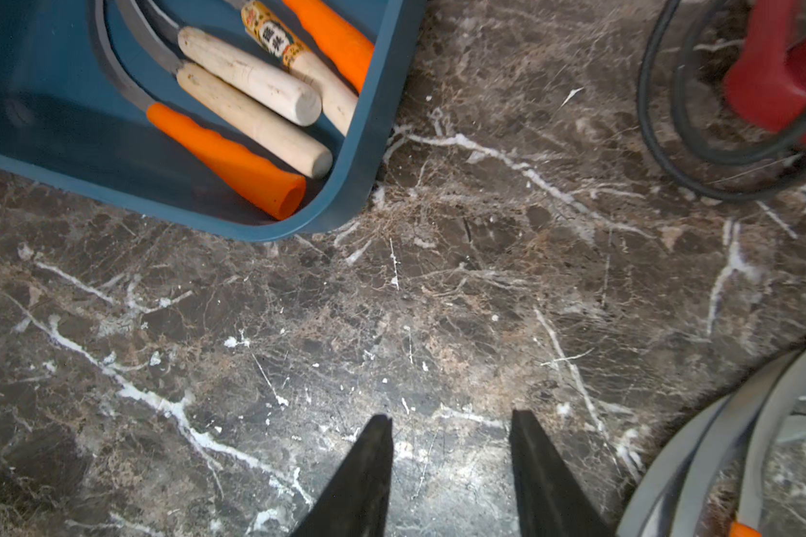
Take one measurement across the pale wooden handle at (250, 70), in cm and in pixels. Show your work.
Real span ≈ 2.3 cm
Opposite edges: (240, 90), (258, 58)
Span in pixels = √((258 - 240)² + (90 - 58)²) = 37 px
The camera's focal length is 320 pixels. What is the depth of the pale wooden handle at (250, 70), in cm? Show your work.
Depth = focal length · real span / span in pixels = 320 · 2.3 / 37 = 19.9 cm
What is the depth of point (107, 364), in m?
0.248
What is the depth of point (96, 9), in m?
0.271
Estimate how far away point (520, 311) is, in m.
0.217
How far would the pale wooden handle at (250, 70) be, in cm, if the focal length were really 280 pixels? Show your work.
Depth = focal length · real span / span in pixels = 280 · 2.3 / 37 = 17.4 cm
